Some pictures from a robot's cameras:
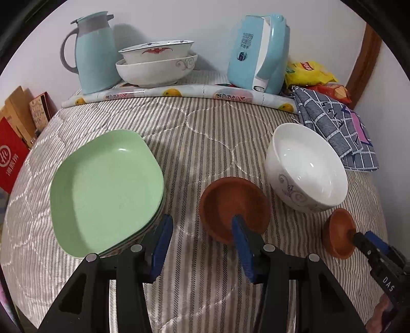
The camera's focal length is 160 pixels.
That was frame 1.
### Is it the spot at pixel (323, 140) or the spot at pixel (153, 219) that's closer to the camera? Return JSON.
{"estimate": "spot at pixel (153, 219)"}

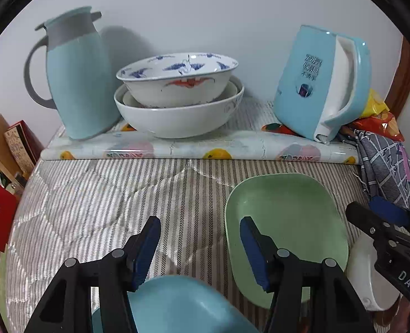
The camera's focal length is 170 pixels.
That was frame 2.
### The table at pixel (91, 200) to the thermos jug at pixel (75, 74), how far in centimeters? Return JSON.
{"estimate_cm": 19.4}

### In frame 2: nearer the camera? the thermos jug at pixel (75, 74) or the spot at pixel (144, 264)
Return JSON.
{"estimate": "spot at pixel (144, 264)"}

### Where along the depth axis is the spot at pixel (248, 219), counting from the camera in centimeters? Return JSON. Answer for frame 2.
{"estimate_cm": 11.1}

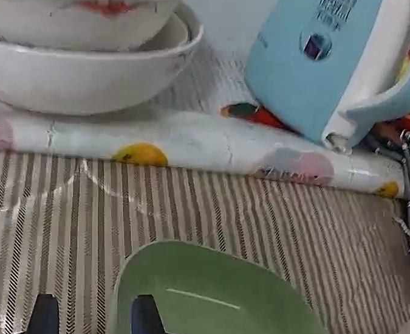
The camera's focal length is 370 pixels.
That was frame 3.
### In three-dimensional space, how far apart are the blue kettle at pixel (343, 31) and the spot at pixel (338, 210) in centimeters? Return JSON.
{"estimate_cm": 14.8}

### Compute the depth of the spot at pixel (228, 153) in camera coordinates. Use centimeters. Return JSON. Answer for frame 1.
{"estimate_cm": 22.1}

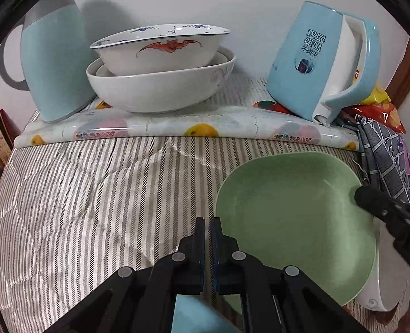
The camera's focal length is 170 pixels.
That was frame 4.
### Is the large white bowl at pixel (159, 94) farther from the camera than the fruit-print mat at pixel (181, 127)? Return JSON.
{"estimate": false}

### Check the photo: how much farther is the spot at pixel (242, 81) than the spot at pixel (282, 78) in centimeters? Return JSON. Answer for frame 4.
{"estimate_cm": 7.0}

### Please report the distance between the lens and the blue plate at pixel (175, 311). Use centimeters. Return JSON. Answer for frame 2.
{"estimate_cm": 10.7}

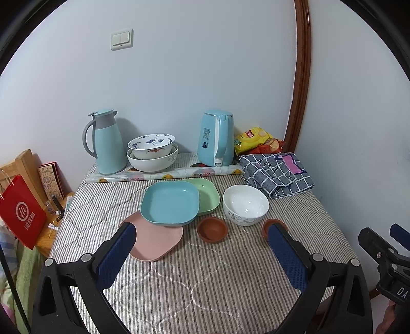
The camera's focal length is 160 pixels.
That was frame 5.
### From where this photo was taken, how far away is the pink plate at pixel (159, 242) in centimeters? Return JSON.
{"estimate_cm": 33.8}

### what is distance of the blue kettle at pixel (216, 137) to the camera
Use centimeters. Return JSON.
{"estimate_cm": 52.9}

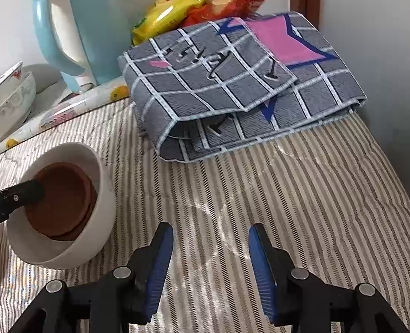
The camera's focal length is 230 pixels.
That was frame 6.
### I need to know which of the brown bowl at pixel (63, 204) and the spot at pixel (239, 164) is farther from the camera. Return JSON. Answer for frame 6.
{"estimate": "spot at pixel (239, 164)"}

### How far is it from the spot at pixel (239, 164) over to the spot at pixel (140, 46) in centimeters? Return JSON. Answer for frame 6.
{"estimate_cm": 20.3}

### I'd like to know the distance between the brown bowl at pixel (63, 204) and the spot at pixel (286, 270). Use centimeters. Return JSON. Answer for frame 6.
{"estimate_cm": 18.4}

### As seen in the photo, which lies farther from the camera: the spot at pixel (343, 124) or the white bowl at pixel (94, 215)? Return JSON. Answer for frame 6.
{"estimate": "spot at pixel (343, 124)"}

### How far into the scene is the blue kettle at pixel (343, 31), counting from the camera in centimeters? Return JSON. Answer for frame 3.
{"estimate_cm": 28.2}

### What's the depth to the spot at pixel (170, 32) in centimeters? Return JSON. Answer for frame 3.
{"estimate_cm": 27.0}

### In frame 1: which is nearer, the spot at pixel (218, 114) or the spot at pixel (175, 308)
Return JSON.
{"estimate": "spot at pixel (175, 308)"}

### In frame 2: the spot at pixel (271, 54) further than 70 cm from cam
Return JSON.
{"estimate": false}

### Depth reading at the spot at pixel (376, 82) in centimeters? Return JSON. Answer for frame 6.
{"estimate_cm": 30.2}

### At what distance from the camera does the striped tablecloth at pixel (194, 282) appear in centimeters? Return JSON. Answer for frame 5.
{"estimate_cm": 27.0}

